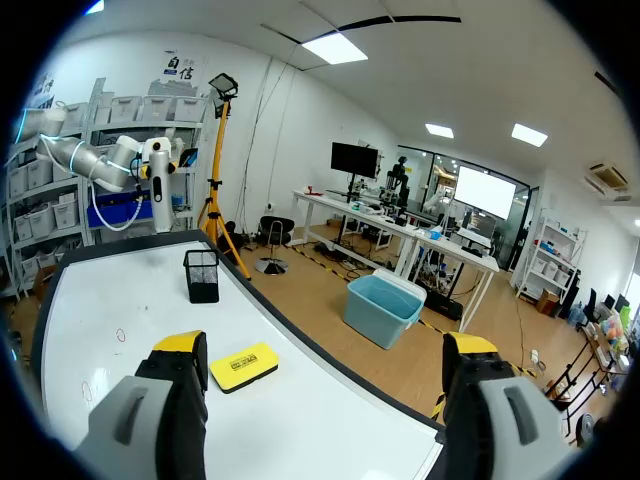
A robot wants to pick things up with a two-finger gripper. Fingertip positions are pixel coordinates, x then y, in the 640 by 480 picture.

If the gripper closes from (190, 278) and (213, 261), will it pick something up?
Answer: No

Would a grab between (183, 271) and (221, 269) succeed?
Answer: Yes

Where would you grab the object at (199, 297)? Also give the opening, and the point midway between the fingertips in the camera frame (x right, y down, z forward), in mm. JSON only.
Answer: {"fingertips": [[183, 269], [221, 268]], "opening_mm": 90, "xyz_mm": [-271, 53, 406]}

